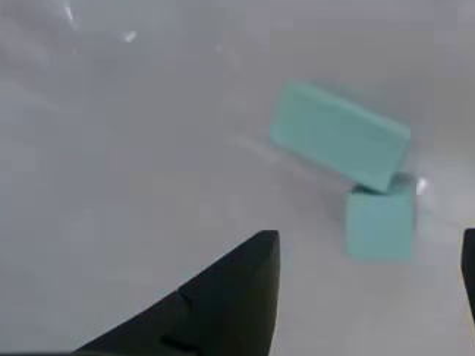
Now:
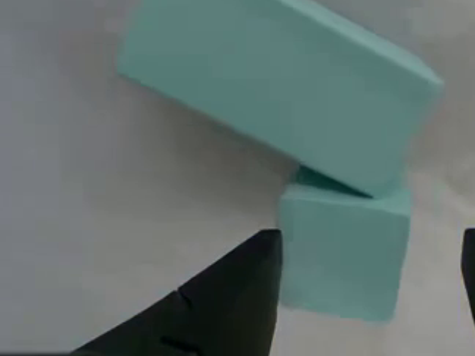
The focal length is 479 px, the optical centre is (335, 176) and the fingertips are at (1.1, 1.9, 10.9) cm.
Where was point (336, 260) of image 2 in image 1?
[371, 228]
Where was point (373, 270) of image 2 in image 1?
[391, 234]
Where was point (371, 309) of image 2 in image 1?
[393, 257]
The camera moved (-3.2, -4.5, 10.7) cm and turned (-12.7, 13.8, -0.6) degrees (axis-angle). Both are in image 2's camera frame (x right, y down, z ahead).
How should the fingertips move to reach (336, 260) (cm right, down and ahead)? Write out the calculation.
Match in image 1: (371, 228)
Lens distortion: small
With the camera's turn undone = (371, 228) rotated by (12.7, -13.8, 0.6) degrees = (254, 121)
Parallax in y = 121 - 260 = -139 px
Pixels from centre = 121 - 176 = -55 px
Depth = (focal length * move down - pixels from centre * move ahead) / parallax = (479 * (-4.5) - (-55) * 10.7) / (-139) = (-2155.5 - (-588.5)) / (-139) = -1567 / (-139) = 11.3 cm
Right of the camera = (x - centre x) * depth / focal length = (336 - 335) * 11.3 / 479 = 0.0 cm
Down from the camera = (y - centre y) * depth / focal length = (260 - 176) * 11.3 / 479 = 2.0 cm
From the fingertips = (right, down, depth) - fingertips = (0.0, 2.0, 11.3) - (1.1, 1.9, 10.9) = (-1.1, 0.1, 0.4) cm
Is that point where the fingertips would close? yes
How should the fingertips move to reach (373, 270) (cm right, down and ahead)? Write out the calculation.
Match in image 1: (391, 234)
Lens distortion: small
With the camera's turn undone = (391, 234) rotated by (12.7, -13.8, 0.6) degrees = (275, 127)
Parallax in y = 127 - 270 = -143 px
Pixels from centre = 127 - 176 = -49 px
Depth = (focal length * move down - pixels from centre * move ahead) / parallax = (479 * (-4.5) - (-49) * 10.7) / (-143) = (-2155.5 - (-524.3)) / (-143) = -1631.2 / (-143) = 11.4 cm
Right of the camera = (x - centre x) * depth / focal length = (373 - 335) * 11.4 / 479 = 0.9 cm
Down from the camera = (y - centre y) * depth / focal length = (270 - 176) * 11.4 / 479 = 2.2 cm
From the fingertips = (right, down, depth) - fingertips = (0.9, 2.2, 11.4) - (1.1, 1.9, 10.9) = (-0.2, 0.3, 0.5) cm
Is that point where the fingertips would close? yes
